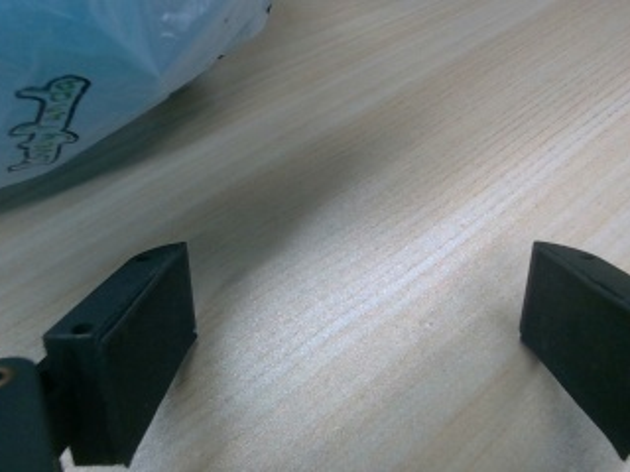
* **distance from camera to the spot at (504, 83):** 14.6 centimetres.
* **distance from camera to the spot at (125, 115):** 9.6 centimetres.
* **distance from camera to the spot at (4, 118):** 8.3 centimetres.
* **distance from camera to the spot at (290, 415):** 9.5 centimetres.
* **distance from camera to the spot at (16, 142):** 9.1 centimetres.
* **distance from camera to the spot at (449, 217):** 12.0 centimetres.
